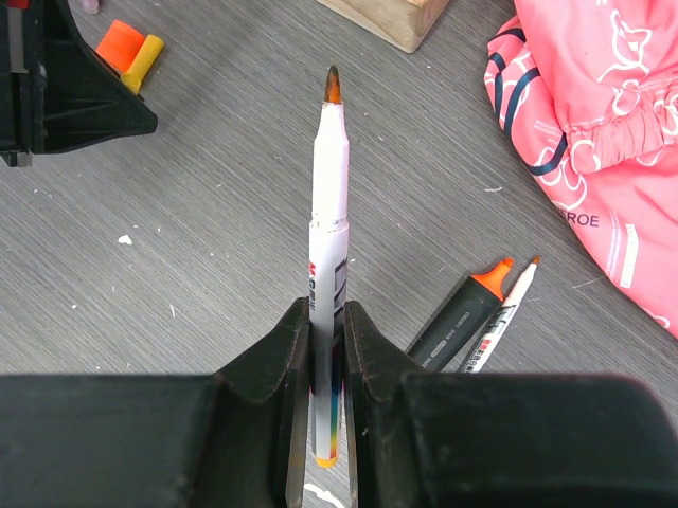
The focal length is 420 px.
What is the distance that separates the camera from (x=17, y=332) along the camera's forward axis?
311mm

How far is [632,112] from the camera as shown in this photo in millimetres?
248

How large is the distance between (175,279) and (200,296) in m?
0.023

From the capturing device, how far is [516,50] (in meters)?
0.268

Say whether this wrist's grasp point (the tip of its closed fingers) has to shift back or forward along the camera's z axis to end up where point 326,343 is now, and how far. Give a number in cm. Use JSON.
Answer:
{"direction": "back", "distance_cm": 3.0}

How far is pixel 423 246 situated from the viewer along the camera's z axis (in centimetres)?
29.6

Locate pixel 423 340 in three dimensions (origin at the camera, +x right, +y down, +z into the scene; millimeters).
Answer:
(61, 55, 283)

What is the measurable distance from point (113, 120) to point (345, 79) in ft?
0.527

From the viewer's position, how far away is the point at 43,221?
1.033 feet

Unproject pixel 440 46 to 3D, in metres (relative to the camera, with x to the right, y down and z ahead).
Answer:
(0.078, -0.156, 0.303)

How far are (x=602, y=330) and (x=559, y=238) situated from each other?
69mm

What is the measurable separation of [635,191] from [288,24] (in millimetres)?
266

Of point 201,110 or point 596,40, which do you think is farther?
point 201,110

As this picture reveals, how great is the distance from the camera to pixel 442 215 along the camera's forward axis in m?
0.296

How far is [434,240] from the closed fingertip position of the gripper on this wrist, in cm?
16.7

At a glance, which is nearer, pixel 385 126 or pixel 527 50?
pixel 527 50

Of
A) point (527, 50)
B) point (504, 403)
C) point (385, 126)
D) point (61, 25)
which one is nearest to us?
point (504, 403)

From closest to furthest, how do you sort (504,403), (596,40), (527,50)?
(504,403) < (596,40) < (527,50)

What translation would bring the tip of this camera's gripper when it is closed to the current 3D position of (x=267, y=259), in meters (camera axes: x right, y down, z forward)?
(-0.046, -0.017, 0.153)

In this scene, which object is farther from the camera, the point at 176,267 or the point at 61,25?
the point at 176,267

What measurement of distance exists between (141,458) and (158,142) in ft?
1.061

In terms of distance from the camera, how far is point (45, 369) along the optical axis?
1.009 ft

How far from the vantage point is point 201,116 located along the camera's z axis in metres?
0.312

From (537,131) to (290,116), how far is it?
0.169 m

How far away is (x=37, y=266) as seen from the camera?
31.3 centimetres

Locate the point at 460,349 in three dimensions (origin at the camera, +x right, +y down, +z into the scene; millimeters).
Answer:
(88, 63, 289)

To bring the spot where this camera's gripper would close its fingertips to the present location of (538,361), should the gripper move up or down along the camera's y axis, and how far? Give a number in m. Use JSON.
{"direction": "down", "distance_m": 0.053}
